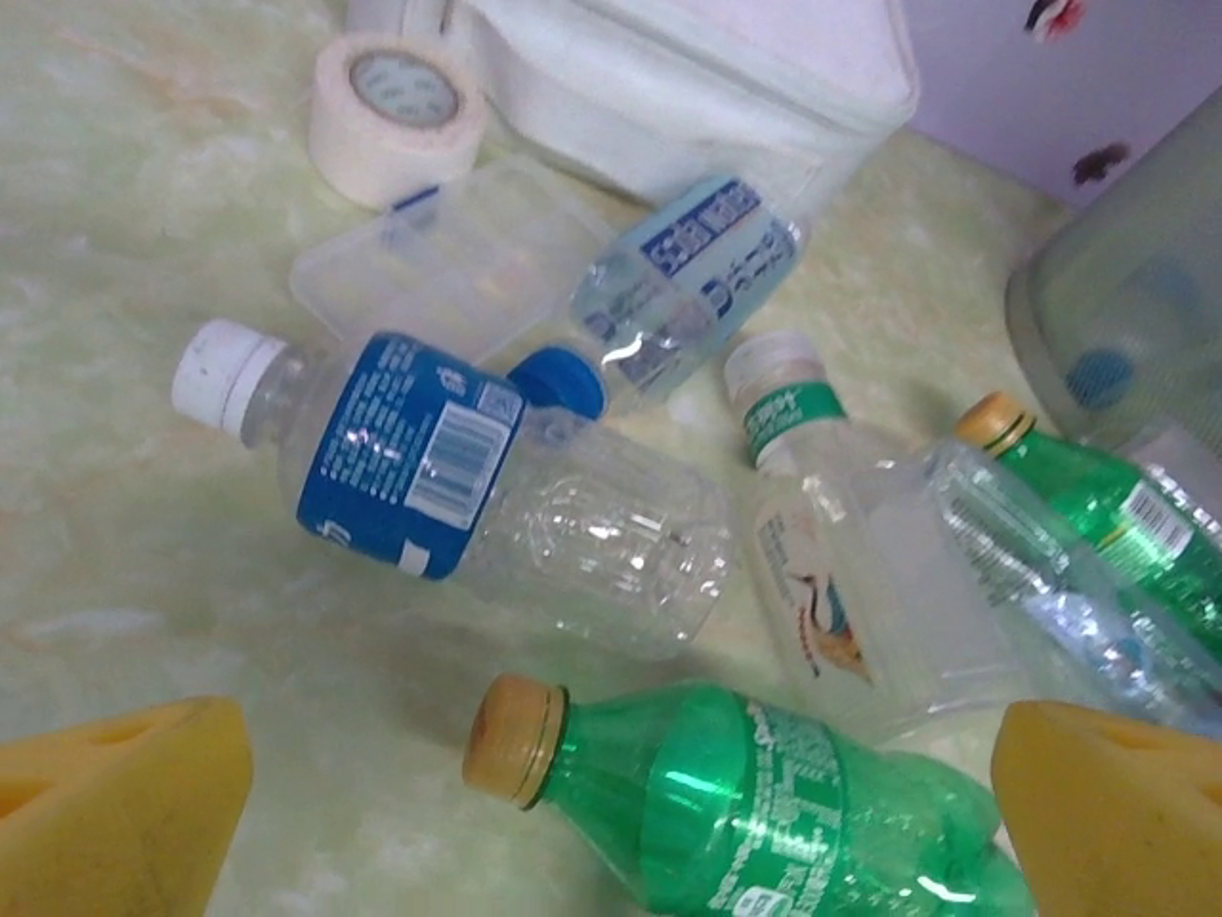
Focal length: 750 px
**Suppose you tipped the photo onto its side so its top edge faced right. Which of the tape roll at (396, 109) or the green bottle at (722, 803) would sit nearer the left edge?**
The green bottle.

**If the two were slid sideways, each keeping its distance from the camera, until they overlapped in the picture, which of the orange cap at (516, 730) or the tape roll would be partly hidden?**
The tape roll.

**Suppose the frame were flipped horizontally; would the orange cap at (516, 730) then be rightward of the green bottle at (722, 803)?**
Yes.

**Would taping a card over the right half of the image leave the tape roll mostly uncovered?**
Yes.

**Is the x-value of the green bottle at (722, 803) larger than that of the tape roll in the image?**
Yes.

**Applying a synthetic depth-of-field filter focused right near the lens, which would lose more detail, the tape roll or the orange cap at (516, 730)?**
The tape roll.

